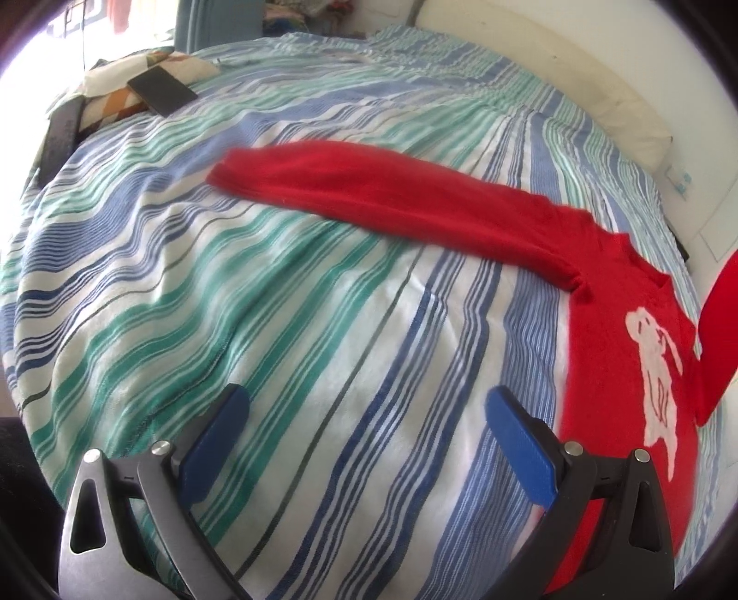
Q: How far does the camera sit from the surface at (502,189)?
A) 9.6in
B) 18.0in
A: A
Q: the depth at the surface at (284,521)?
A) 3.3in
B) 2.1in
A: A
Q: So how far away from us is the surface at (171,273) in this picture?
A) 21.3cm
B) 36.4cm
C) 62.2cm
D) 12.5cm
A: D
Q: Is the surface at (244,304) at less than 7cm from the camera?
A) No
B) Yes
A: A
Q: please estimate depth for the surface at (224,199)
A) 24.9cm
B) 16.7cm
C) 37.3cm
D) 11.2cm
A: B
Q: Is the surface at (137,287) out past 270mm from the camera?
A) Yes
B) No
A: B
